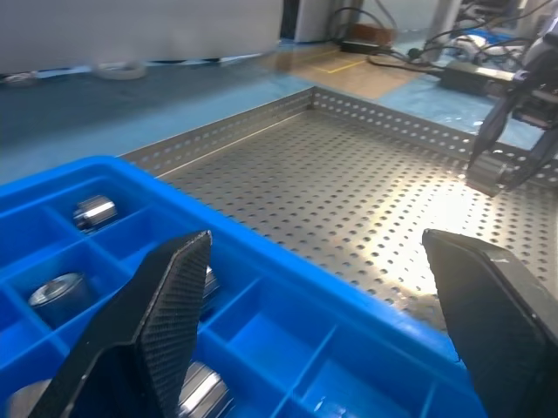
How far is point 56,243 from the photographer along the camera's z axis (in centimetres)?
25.6

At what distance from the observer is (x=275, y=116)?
533 millimetres

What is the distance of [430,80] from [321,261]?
0.781 meters

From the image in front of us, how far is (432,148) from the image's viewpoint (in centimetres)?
52.2

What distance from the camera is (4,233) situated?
23.6cm

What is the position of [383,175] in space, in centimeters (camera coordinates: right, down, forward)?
(13.3, -4.5, 43.7)

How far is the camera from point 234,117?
0.453 metres

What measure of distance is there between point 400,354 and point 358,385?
0.039m

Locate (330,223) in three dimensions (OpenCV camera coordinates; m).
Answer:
(0.051, 0.013, 0.340)

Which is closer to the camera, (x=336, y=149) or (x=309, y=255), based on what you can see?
(x=309, y=255)

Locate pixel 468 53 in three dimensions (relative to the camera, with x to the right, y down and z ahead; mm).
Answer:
(580, -482, 1032)

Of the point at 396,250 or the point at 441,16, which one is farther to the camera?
the point at 441,16

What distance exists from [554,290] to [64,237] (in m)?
0.401

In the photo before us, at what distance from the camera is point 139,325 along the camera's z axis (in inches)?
2.44

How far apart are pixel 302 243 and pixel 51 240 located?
0.664 ft

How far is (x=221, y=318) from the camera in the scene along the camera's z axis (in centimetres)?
20.1

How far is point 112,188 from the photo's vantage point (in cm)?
28.2

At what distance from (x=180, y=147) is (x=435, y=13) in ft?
3.105

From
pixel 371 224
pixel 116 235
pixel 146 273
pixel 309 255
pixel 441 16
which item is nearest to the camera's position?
pixel 146 273

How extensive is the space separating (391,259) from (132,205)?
0.227 meters

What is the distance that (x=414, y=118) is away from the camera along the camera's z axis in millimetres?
531

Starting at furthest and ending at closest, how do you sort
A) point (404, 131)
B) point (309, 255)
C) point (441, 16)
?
point (441, 16) > point (404, 131) > point (309, 255)

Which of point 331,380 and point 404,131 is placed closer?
point 331,380
